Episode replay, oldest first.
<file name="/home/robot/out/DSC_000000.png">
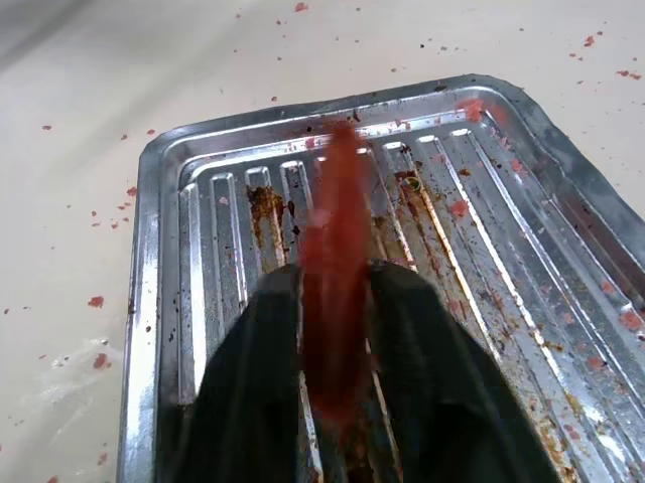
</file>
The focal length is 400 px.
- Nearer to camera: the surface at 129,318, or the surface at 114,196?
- the surface at 129,318
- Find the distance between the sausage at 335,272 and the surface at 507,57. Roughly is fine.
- approx. 14 centimetres
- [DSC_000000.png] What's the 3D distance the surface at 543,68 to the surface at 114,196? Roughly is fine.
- approx. 18 centimetres
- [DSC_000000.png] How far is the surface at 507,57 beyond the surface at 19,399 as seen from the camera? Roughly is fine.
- approx. 7 centimetres
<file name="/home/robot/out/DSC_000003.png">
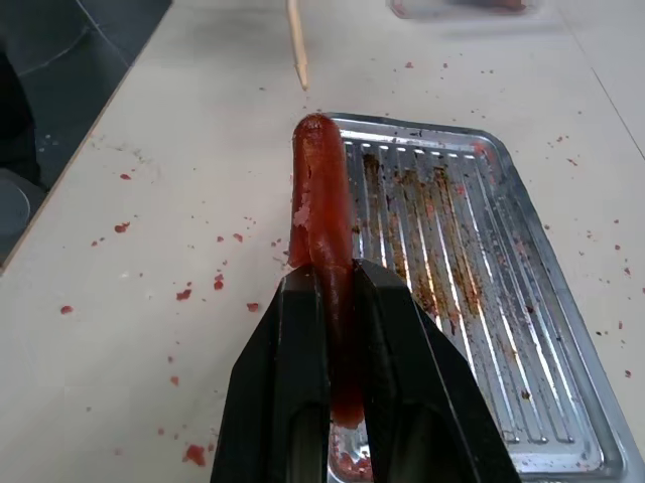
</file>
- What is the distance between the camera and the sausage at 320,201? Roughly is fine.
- approx. 10 centimetres
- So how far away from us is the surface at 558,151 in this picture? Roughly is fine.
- approx. 30 centimetres
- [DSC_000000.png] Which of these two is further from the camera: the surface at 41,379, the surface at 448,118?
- the surface at 448,118
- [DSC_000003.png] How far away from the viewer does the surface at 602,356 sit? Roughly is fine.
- approx. 20 centimetres
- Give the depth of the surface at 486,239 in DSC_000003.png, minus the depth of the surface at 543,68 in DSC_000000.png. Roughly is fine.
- 7 centimetres
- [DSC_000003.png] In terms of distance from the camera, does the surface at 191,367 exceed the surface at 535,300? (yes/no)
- no
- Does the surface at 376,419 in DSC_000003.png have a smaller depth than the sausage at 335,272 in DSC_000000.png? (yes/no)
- yes
